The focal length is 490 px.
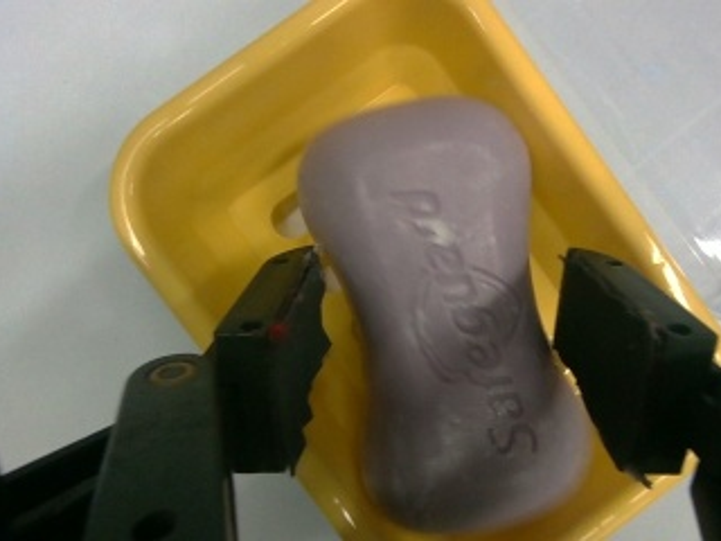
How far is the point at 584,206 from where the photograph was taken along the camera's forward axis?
10.6 centimetres

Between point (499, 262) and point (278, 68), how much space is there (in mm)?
62

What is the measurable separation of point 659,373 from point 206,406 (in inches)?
2.46

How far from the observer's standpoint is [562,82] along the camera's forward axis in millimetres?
135

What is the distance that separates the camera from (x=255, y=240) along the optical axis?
5.01 inches

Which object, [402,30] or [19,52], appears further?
[19,52]

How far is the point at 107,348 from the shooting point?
0.461 feet

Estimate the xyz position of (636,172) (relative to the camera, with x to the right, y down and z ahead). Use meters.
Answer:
(0.080, -0.028, 0.135)

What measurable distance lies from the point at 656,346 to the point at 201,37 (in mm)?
137

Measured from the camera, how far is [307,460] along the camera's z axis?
106 millimetres

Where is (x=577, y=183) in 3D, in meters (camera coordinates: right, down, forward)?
(0.048, -0.019, 0.103)

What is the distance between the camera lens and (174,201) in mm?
114

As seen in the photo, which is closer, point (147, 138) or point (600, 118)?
point (147, 138)

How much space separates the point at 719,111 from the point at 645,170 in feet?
0.094

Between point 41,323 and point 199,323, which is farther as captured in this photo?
point 41,323

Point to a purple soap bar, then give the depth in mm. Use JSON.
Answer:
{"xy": [449, 327], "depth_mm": 82}

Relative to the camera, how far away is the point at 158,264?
102 mm

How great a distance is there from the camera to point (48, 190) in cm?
14.1

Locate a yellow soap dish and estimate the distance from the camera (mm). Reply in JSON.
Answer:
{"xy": [179, 145], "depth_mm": 106}
